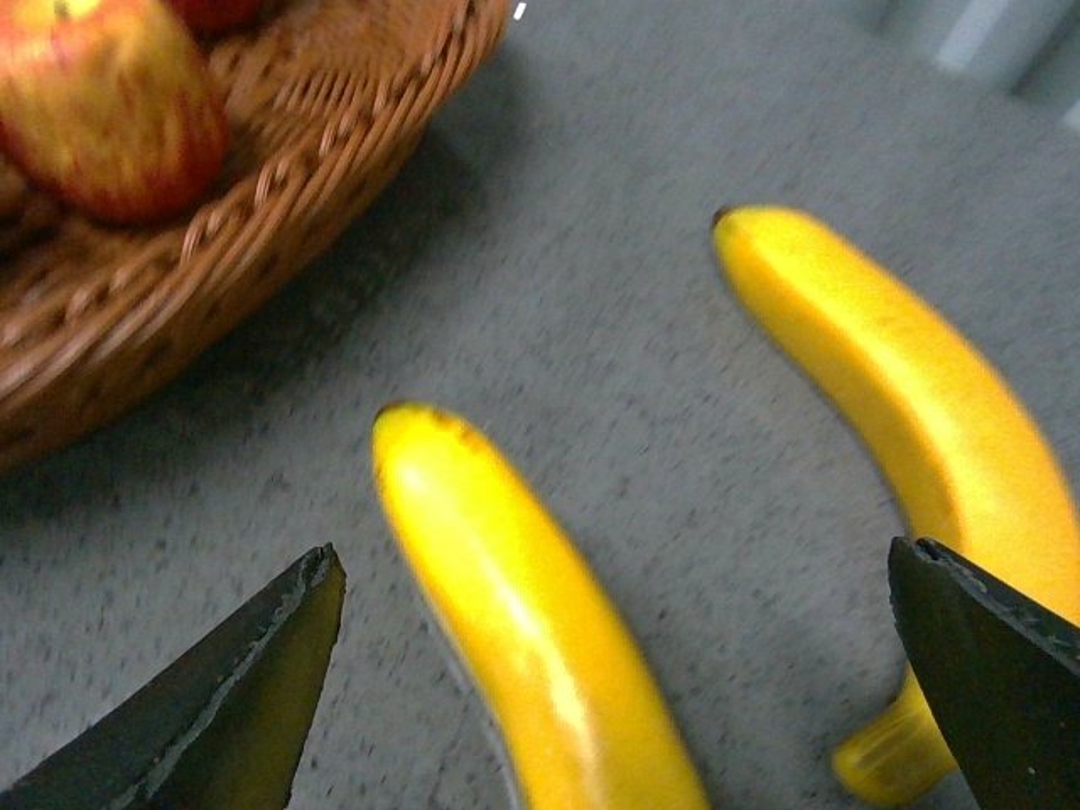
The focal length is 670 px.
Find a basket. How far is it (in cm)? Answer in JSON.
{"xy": [334, 85], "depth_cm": 27.6}
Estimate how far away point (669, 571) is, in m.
0.193
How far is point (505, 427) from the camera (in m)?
0.215
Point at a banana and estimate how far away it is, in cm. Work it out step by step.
Pixel: (549, 653)
Edges: (457, 652), (596, 583)
Span in pixels = sqrt((596 - 457)^2 + (652 - 583)^2) = 155 px
Real span ≈ 3.5 cm
Distance = focal length * real span / span in pixels = 670 * 3.5 / 155 = 15.1 cm
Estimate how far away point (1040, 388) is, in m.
0.241
